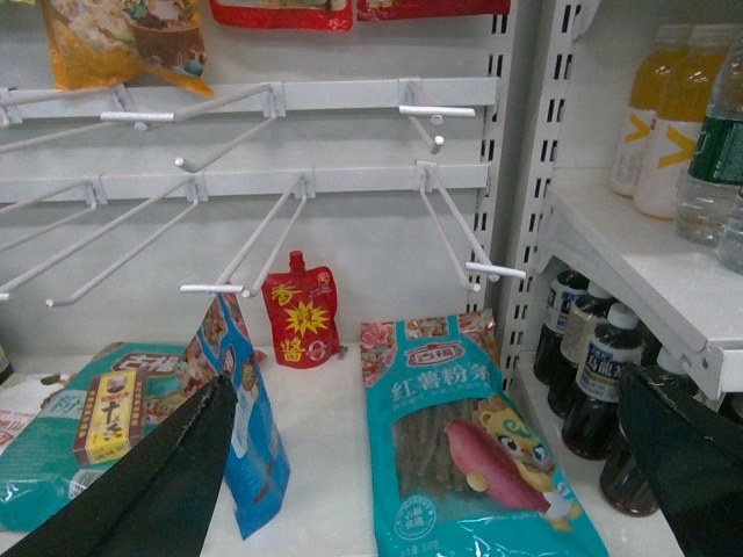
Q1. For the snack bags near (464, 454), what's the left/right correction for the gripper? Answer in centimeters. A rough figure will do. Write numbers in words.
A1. Eight centimetres right

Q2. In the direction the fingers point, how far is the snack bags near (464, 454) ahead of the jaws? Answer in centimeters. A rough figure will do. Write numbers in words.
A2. Twenty-four centimetres

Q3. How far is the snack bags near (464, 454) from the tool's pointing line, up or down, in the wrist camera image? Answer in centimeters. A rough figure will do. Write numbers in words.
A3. Thirty-one centimetres down

